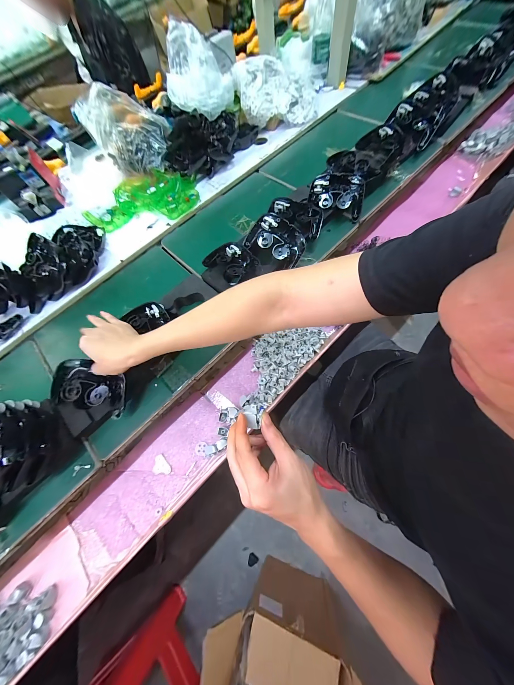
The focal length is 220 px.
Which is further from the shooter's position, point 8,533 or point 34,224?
point 34,224

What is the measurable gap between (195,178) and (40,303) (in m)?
0.611

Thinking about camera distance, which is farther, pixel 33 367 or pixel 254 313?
pixel 33 367

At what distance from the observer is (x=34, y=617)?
1.302 feet

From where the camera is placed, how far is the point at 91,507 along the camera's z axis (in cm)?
47.3

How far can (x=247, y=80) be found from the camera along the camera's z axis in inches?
28.20

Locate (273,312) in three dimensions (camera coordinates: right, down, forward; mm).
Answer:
(23, -40, 294)

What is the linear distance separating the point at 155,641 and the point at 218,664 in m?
0.408

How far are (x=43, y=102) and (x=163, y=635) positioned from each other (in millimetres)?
2973

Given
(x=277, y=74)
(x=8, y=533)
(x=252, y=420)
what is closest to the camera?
(x=252, y=420)

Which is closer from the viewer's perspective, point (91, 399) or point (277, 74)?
point (91, 399)

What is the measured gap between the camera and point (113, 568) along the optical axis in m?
0.421

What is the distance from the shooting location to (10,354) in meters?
0.546

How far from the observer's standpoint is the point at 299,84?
75.8cm

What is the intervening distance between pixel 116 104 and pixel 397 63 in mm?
1077

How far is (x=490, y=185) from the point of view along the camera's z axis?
841mm

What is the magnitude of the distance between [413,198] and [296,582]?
1.291m

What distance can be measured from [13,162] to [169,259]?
1.852 ft

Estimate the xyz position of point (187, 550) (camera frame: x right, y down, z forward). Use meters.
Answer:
(-0.311, 0.932, 0.982)

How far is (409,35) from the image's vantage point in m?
0.850

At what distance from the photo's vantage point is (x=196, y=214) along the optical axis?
0.679 meters

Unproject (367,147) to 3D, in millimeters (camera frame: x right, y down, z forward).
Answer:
(317, -560, 629)

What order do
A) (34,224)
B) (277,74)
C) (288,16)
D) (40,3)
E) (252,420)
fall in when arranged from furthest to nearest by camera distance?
(288,16)
(40,3)
(277,74)
(34,224)
(252,420)
